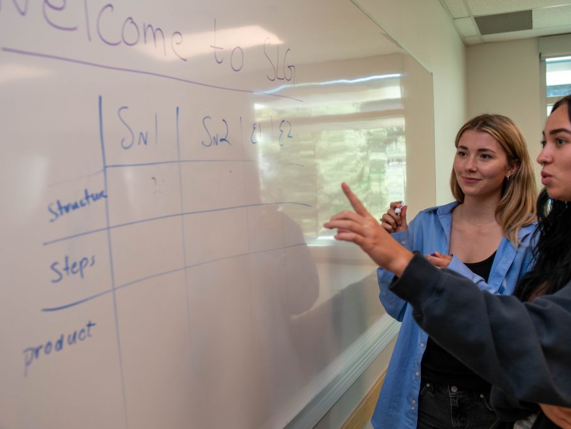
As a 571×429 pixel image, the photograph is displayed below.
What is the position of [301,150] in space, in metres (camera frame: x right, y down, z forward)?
(0.05, -0.19, 1.44)

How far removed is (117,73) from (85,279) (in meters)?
0.35

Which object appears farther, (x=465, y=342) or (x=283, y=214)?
(x=283, y=214)

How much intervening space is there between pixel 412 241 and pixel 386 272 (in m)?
0.23

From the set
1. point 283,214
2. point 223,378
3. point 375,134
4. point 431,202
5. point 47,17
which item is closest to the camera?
point 47,17

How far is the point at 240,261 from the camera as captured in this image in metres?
1.16

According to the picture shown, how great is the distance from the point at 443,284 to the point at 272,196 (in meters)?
0.62

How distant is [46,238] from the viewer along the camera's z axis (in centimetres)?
71

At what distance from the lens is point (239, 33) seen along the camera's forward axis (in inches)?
44.9

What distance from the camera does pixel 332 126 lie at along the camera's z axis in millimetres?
1656

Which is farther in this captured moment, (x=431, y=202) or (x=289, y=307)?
(x=431, y=202)

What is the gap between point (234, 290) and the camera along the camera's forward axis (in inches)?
44.8

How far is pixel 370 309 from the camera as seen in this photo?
213 centimetres

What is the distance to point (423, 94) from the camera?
10.1 ft

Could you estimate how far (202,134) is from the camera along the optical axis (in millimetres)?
1022

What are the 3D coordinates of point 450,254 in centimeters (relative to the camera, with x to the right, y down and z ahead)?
(53, 13, 154)

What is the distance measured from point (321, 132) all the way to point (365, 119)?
0.45 metres

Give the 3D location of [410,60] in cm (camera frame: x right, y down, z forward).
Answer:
(70, -87, 270)

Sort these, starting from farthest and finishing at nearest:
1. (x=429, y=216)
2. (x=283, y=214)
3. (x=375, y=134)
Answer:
1. (x=375, y=134)
2. (x=429, y=216)
3. (x=283, y=214)

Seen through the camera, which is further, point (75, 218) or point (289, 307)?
point (289, 307)

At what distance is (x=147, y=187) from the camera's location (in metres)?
0.89

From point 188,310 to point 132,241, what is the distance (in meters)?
0.21

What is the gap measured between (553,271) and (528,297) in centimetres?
12
